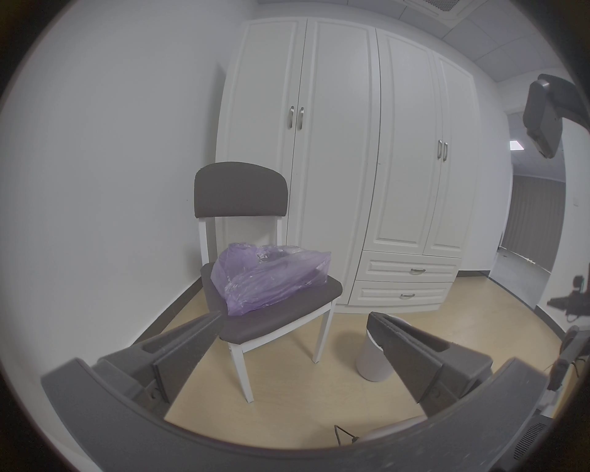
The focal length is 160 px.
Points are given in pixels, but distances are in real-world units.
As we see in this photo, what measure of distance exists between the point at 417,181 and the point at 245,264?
0.88 meters

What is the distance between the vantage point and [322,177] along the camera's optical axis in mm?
707

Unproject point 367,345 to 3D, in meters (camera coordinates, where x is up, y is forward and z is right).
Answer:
(-0.424, 0.512, 0.281)

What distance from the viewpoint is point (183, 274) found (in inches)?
33.12

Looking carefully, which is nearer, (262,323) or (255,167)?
(262,323)

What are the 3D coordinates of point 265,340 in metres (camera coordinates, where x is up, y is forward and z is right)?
(-0.256, 0.345, -0.071)

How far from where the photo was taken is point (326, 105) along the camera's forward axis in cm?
60.4

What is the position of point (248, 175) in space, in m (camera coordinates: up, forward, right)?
(0.236, 0.576, -0.180)

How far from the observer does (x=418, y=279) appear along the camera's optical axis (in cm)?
82.2

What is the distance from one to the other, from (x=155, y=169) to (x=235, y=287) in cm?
72.2

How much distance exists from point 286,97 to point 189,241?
0.97 metres

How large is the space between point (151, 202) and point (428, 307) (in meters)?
1.80

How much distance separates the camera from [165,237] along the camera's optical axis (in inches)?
27.06

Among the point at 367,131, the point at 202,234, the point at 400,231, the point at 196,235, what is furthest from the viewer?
the point at 196,235

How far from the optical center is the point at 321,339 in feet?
1.83

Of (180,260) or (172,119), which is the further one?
(180,260)

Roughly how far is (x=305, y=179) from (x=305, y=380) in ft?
2.90

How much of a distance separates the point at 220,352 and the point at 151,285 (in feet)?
1.51

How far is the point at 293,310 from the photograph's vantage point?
0.36 metres

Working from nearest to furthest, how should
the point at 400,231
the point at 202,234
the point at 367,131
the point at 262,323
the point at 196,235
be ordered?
1. the point at 262,323
2. the point at 202,234
3. the point at 367,131
4. the point at 400,231
5. the point at 196,235

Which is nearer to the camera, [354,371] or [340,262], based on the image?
[354,371]

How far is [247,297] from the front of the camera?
0.992ft

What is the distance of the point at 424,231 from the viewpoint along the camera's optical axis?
73.9 centimetres
